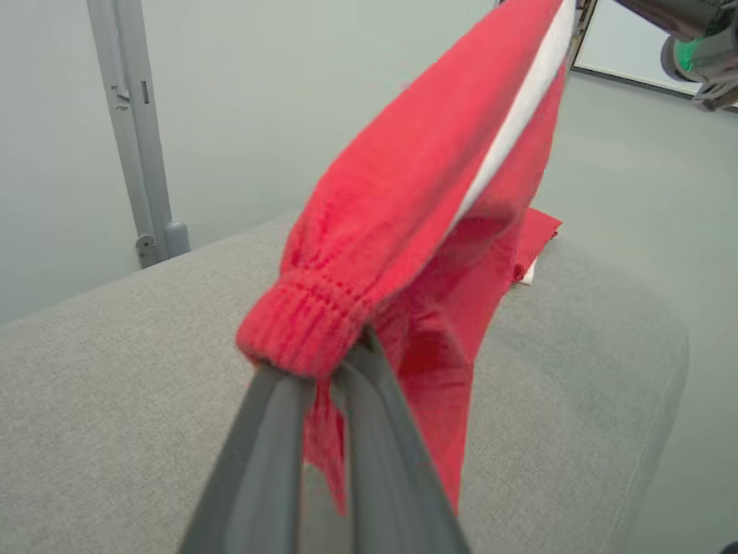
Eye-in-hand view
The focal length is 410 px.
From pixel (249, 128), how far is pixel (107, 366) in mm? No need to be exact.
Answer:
Somewhere around 592 millimetres.
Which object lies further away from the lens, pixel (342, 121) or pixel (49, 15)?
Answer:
Pixel (342, 121), it's more distant.
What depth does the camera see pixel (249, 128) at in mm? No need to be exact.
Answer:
781 millimetres or so.
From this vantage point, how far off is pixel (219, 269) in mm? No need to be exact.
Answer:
It's roughly 462 millimetres from the lens.
